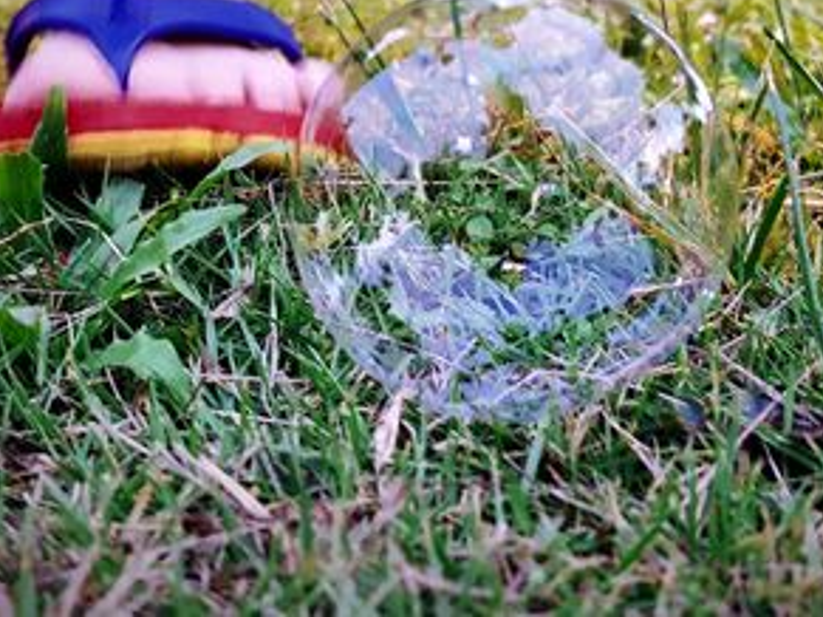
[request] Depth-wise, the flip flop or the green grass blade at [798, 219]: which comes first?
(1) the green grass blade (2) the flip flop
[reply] 1
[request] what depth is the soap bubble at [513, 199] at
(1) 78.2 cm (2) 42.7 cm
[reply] 2
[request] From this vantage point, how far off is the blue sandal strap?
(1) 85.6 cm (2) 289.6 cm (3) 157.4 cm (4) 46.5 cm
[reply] 4
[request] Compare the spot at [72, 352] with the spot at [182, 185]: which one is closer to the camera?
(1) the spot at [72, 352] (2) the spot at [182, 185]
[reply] 1
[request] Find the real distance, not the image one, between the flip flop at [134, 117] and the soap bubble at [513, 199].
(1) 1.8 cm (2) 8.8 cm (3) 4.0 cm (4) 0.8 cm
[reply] 2
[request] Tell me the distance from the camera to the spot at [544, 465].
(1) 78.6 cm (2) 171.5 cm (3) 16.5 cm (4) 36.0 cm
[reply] 4
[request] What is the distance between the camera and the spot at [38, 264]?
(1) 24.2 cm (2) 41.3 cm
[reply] 2
